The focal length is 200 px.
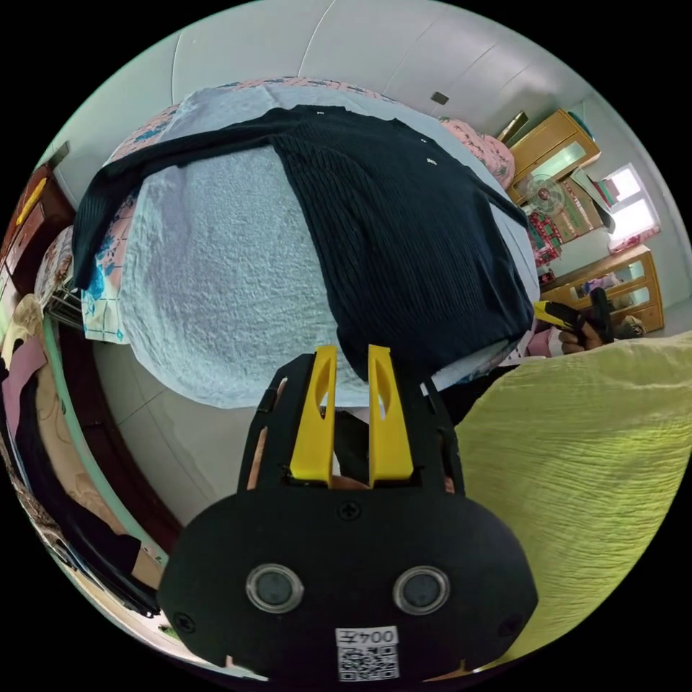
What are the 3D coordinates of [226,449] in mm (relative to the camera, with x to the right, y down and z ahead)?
(-636, 506, 874)

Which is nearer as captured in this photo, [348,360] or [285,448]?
[285,448]

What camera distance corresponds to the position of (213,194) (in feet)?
0.63

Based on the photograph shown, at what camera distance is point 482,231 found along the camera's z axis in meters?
0.36

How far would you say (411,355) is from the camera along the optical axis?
235mm

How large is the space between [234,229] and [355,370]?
225 millimetres

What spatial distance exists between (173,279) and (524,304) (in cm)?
65.3

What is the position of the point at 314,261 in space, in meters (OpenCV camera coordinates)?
(-0.040, -0.108, 0.225)

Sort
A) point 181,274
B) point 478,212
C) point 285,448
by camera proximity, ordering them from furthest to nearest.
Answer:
1. point 478,212
2. point 181,274
3. point 285,448

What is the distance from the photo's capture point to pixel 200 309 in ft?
0.56

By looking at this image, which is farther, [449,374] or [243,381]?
[449,374]

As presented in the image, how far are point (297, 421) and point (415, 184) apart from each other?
0.45 metres

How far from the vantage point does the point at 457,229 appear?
0.32 m

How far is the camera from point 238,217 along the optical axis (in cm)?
20.1

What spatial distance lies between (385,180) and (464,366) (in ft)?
1.12

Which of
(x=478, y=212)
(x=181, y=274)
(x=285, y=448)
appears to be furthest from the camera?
(x=478, y=212)

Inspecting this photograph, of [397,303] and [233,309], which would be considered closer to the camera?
[233,309]

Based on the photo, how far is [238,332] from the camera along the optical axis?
18.5cm

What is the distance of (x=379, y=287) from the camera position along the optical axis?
236mm

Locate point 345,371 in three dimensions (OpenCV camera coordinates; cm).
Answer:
(-0.3, 2.1, 21.8)

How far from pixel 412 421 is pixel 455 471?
0.086 ft

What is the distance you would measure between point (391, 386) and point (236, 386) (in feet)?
0.53

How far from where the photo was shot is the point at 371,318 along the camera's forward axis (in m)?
0.23
